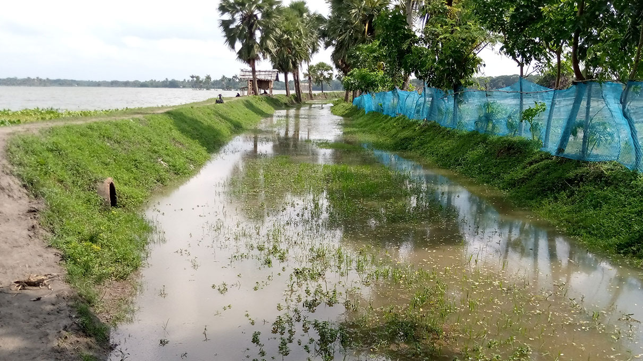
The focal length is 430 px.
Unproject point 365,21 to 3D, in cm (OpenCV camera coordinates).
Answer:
(315, -1130, 3083)

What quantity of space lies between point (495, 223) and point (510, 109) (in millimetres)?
5331

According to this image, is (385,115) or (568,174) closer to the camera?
(568,174)

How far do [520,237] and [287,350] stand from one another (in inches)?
180

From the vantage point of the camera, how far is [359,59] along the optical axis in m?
30.0

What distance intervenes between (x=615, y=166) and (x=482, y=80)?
8.79 meters

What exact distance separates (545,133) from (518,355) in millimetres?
7471

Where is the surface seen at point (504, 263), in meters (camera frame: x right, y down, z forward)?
(2.47, 1.13, 5.79)

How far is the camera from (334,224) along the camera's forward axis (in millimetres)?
7431

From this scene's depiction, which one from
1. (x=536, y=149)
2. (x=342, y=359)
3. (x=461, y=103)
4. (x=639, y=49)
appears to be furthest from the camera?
(x=461, y=103)

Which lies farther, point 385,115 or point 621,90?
point 385,115

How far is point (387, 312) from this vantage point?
4.58 meters

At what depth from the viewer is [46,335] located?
12.8ft

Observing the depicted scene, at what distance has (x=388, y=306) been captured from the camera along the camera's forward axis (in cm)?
471

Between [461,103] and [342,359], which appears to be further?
[461,103]

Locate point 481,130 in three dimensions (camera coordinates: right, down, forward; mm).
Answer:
(4888, -1525, 13117)

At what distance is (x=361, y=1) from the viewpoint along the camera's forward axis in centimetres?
2966

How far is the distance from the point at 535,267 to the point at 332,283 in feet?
9.06

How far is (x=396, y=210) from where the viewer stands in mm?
8234

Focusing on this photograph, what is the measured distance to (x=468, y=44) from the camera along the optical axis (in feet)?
45.6

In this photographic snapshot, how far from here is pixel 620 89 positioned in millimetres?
7664

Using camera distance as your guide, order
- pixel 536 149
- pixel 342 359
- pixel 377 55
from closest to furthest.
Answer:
pixel 342 359 → pixel 536 149 → pixel 377 55

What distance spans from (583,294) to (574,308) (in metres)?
0.43
